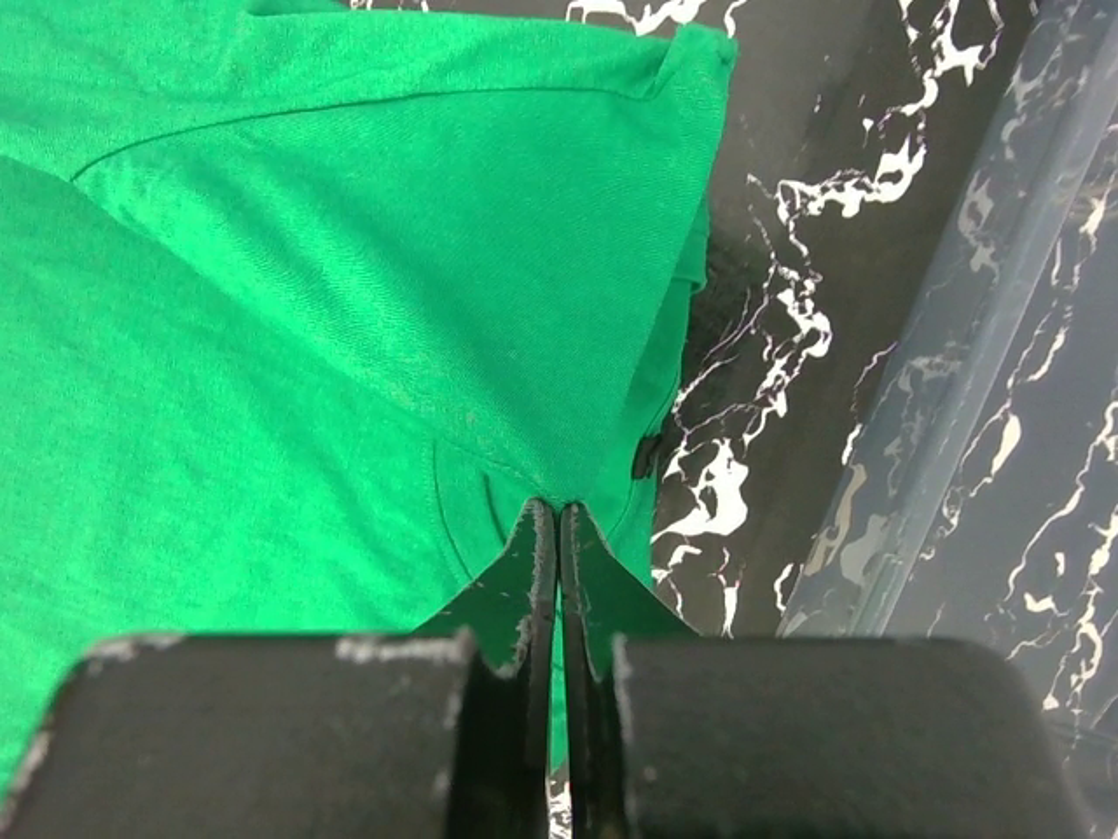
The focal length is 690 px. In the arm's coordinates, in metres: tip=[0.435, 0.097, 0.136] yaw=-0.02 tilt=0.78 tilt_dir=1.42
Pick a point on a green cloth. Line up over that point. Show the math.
Green cloth: at (351, 275)
Where the gripper would land: (538, 477)
Error right in the image ≈ -0.054 m
Error up in the image ≈ 0.060 m
Image right, in the arm's axes = (cos(yaw), sin(yaw)) = (cos(-0.02), sin(-0.02)) = (1.000, -0.020)
Image up, in the arm's axes = (-sin(yaw), cos(yaw)) = (0.020, 1.000)
Move = error right × image right + error up × image up = -0.054 × (1.000, -0.020) + 0.060 × (0.020, 1.000) = (-0.053, 0.061) m
New position = tip + move = (0.435, 0.097) + (-0.053, 0.061) = (0.382, 0.158) m
Distance to move = √((-0.053)² + 0.061²) = 0.081 m
Lined up before the move (within 0.02 m)? 0.081 ≥ 0.02, so no
